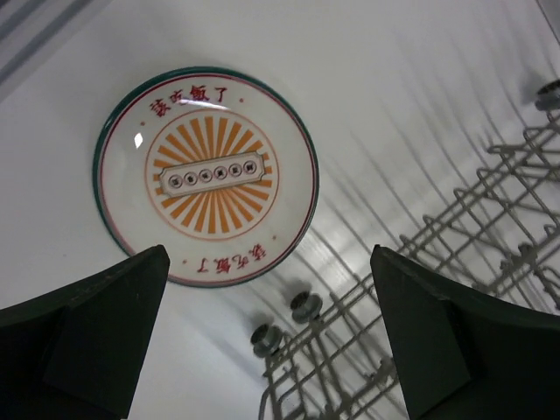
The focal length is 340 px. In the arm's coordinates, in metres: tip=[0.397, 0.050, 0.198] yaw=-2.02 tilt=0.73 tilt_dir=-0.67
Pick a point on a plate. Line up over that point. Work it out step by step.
Plate: pixel (206, 168)
Spot straight below the gripper: (239, 199)
Offset right in the image: about -0.028 m
Offset up in the image: about 0.030 m
Image right, in the arm's axes = (cos(yaw), sin(yaw)) = (cos(-2.02), sin(-2.02)) = (-0.434, -0.901)
Image up, in the arm's axes = (-sin(yaw), cos(yaw)) = (0.901, -0.434)
Move = offset right * image right + offset up * image up = -0.028 * (-0.434, -0.901) + 0.030 * (0.901, -0.434) = (0.039, 0.012) m
Goal = tip + move = (0.397, 0.050) + (0.039, 0.012) = (0.436, 0.062) m
Distance to move = sqrt(0.039^2 + 0.012^2) = 0.041 m
Already lined up (within 0.02 m)? 0.041 >= 0.02, so no
